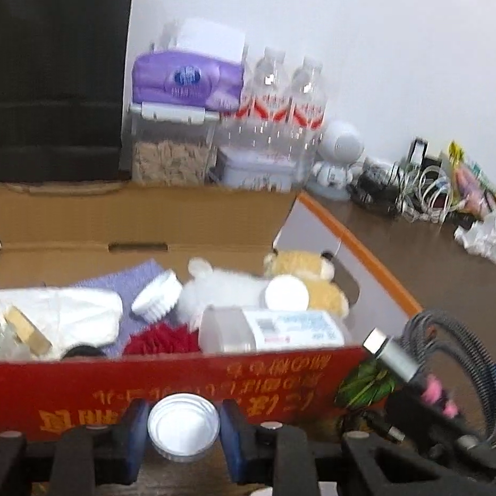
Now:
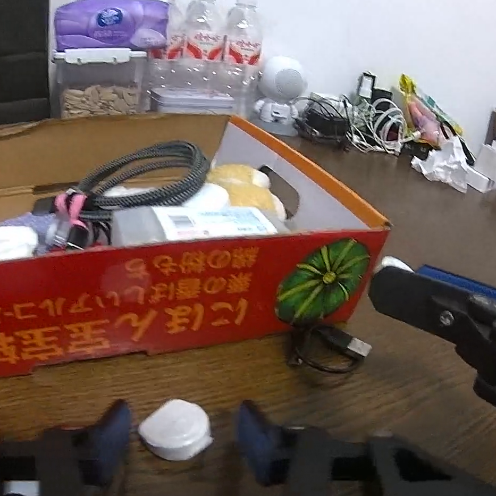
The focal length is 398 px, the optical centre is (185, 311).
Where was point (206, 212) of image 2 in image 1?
[286, 318]
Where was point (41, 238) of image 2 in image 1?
[126, 306]
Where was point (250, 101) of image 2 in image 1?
[309, 164]
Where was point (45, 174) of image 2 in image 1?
[121, 233]
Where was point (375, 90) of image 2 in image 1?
[425, 158]
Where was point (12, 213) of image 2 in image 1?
[92, 272]
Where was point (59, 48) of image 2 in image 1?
[135, 100]
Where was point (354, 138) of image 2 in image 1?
[403, 206]
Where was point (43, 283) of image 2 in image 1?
[155, 376]
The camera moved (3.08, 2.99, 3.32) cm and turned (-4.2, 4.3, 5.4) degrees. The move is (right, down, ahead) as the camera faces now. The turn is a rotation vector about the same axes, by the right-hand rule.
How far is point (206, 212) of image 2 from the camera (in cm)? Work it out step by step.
Same point in image 1: (286, 318)
Lens distortion: small
Corrected for the turn = (286, 318) rotated by (4.2, -4.3, -5.4) degrees = (254, 281)
Parallax in y = 281 - 212 = 69 px
Pixels from centre = 281 - 311 = -30 px
Depth = (focal length · move down - pixels from centre · move ahead) / parallax = (398 · 2.99 - (-30) · 3.32) / 69 = (1190.02 - (-99.6)) / 69 = 1289.62 / 69 = 18.7 cm
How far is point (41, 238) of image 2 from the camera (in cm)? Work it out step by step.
Same point in image 1: (126, 306)
Lens distortion: too large to triangulate
Depth ≈ 27.0 cm
